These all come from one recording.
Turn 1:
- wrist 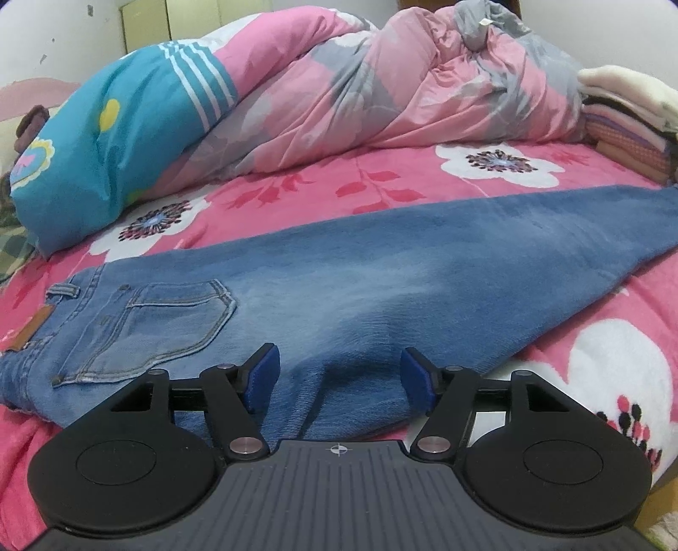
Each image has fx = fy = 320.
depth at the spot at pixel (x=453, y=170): 453 millimetres
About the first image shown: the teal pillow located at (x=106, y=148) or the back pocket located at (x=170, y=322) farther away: the teal pillow
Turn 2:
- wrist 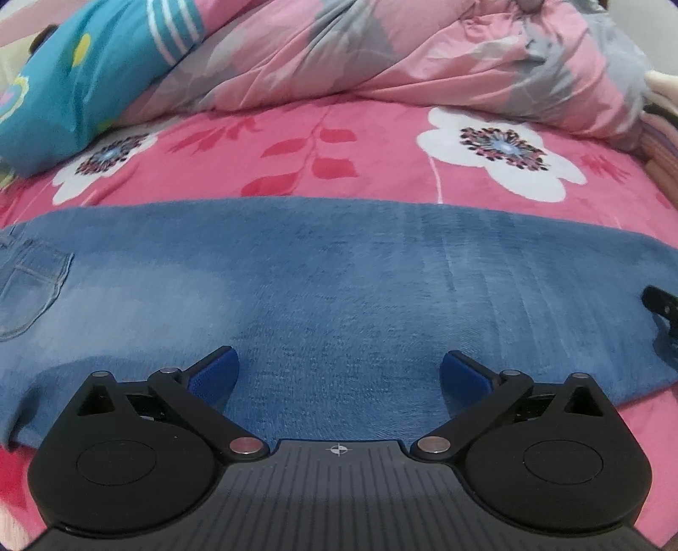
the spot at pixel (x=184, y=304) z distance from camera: 168 millimetres
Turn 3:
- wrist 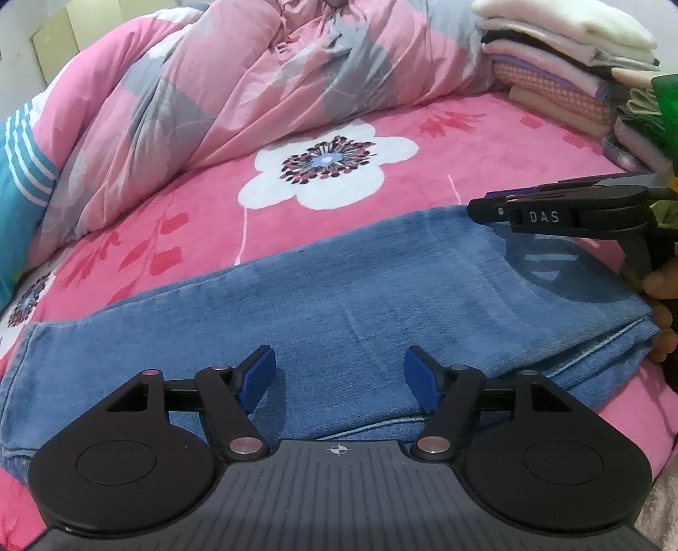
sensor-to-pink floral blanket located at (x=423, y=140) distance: 385 millimetres
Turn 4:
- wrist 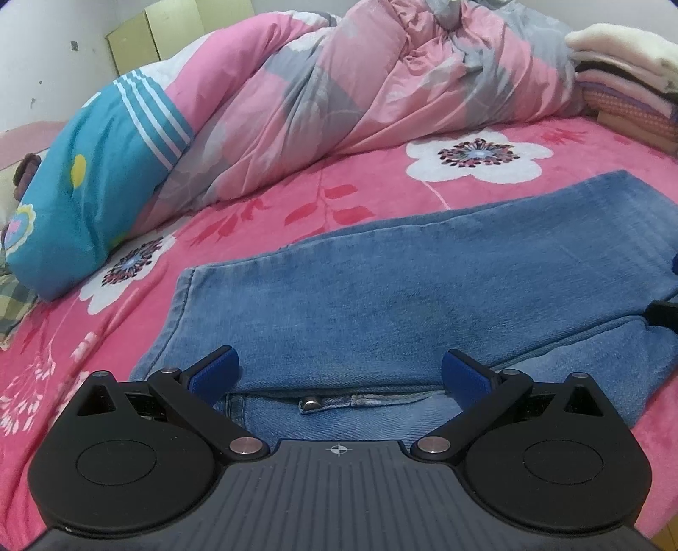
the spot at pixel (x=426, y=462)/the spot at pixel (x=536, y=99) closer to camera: the spot at pixel (x=426, y=462)
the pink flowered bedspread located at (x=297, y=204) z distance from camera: 431 millimetres
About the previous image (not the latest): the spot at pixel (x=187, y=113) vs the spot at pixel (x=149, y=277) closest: the spot at pixel (x=149, y=277)
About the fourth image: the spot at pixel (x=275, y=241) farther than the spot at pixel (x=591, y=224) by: 157 millimetres
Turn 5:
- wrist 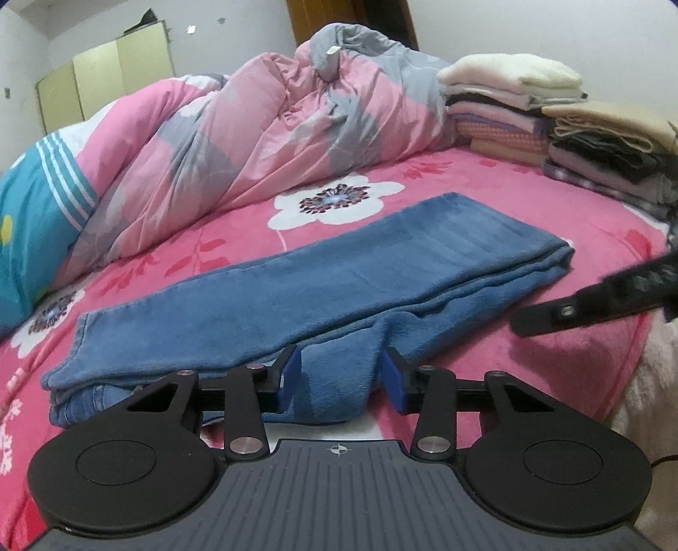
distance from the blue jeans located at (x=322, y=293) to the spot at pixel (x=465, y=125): 641 millimetres
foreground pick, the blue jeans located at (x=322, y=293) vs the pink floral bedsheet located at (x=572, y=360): the pink floral bedsheet
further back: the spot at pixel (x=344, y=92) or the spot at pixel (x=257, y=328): the spot at pixel (x=344, y=92)
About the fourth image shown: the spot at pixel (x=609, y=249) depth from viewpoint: 172 millimetres
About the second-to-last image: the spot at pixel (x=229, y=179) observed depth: 490 millimetres
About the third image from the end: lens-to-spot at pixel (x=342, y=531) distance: 39 millimetres
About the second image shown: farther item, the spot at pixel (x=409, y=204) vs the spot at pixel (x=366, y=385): the spot at pixel (x=409, y=204)
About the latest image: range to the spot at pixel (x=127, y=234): 503 millimetres
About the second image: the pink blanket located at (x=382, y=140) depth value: 352 millimetres
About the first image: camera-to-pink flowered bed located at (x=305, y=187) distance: 454 millimetres
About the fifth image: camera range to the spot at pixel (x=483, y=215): 298 millimetres
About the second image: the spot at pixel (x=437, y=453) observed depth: 59 millimetres
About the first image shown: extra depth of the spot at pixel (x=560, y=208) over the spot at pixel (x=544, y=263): 69 millimetres
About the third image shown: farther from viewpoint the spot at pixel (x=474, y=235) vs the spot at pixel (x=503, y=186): the spot at pixel (x=503, y=186)
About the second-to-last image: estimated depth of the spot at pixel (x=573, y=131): 441 millimetres
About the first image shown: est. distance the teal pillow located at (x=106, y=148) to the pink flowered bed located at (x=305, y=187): 342 millimetres
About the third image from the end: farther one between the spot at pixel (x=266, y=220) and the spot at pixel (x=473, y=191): the spot at pixel (x=266, y=220)
